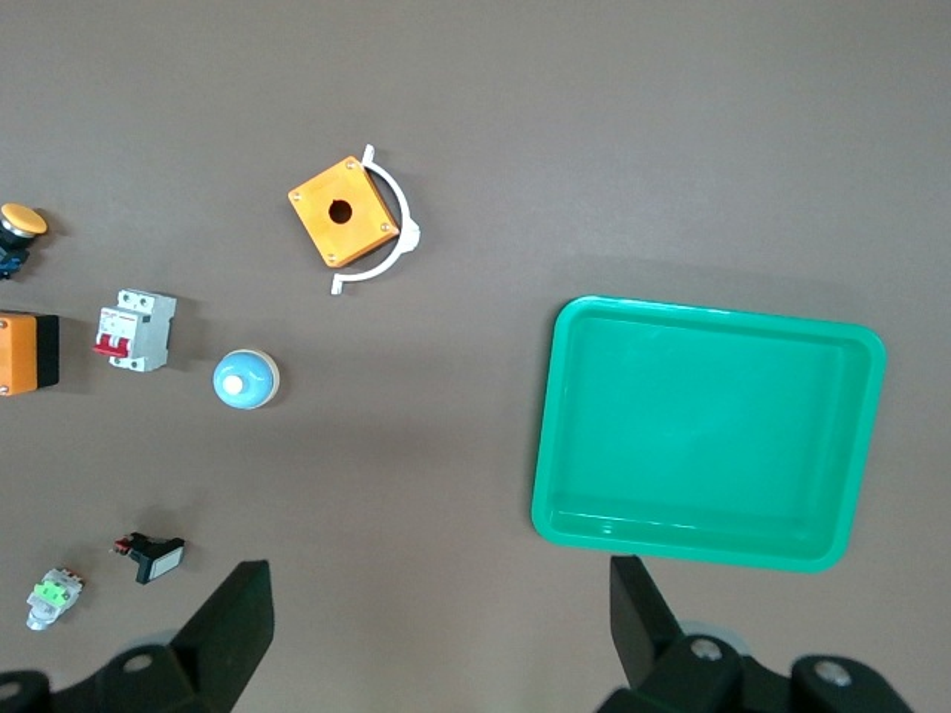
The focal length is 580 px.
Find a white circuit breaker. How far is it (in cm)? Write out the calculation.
Pixel: (134, 327)
Edges: (127, 369), (141, 292)
Apparent size = sqrt((141 - 127)^2 + (369 - 292)^2) = 78 px
Physical size ≈ 7.8 cm
Distance = focal length * physical size / apparent size = 580 * 7.8 / 78 = 58.0 cm
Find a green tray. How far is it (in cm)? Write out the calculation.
Pixel: (708, 431)
Edges: (545, 416), (865, 452)
Apparent size = sqrt((865 - 545)^2 + (452 - 416)^2) = 322 px
Physical size ≈ 32.6 cm
Distance = focal length * physical size / apparent size = 580 * 32.6 / 322 = 58.7 cm
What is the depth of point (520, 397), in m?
0.61
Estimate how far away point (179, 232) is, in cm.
59.6
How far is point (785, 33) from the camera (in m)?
0.55
